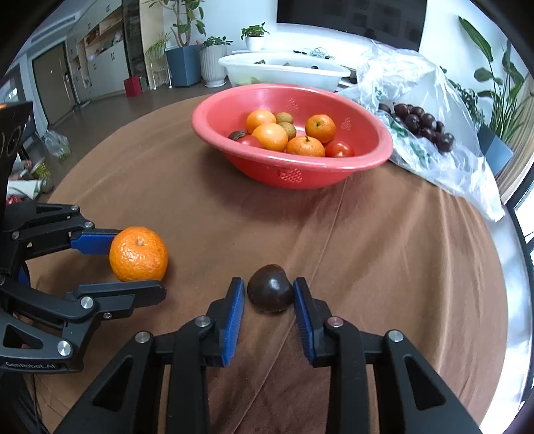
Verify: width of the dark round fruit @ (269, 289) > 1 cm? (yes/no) yes
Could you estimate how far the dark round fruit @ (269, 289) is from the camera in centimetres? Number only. 11.1
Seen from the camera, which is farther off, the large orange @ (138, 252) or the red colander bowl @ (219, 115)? red colander bowl
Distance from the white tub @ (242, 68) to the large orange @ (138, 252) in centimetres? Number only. 27.8
